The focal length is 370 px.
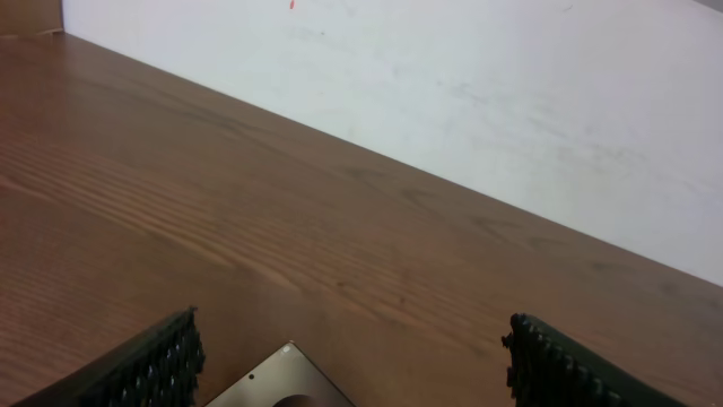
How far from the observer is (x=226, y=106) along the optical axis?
22.32 inches

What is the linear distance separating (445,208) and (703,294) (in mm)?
484

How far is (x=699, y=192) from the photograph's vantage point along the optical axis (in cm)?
59.8

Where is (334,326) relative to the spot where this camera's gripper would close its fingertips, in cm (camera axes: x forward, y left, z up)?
(20.8, 2.4, -6.7)

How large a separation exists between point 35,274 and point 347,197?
30.8cm

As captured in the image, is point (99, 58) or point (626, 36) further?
point (99, 58)

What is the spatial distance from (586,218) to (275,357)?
0.608 m

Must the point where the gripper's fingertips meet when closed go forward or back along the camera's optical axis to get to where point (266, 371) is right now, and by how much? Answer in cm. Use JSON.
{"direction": "forward", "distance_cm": 14.5}

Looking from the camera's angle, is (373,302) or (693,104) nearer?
(373,302)

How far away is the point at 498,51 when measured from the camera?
1.726 ft

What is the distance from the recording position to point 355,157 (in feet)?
1.895

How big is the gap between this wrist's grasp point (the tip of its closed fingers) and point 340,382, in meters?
0.194

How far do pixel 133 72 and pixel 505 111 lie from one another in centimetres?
57.2

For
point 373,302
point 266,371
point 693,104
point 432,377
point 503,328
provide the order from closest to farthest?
point 266,371
point 432,377
point 373,302
point 503,328
point 693,104

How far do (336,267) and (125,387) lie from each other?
0.295m

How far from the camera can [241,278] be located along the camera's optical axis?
0.309 metres

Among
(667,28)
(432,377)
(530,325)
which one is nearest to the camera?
(530,325)

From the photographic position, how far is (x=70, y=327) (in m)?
0.231

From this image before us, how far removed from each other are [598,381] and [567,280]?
496 mm

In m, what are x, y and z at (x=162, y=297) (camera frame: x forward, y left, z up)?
(0.269, 0.150, -0.069)

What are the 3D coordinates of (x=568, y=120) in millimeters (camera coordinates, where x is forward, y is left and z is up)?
(563, -315, 130)

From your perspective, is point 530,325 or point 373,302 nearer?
point 530,325

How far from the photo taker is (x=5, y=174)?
0.311 metres

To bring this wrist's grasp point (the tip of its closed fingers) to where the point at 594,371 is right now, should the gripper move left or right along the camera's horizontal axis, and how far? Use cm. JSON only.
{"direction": "right", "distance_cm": 4.3}

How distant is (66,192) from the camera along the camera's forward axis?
1.042ft

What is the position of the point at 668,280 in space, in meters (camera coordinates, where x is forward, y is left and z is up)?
(0.612, -0.511, -0.129)

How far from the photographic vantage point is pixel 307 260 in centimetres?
35.5
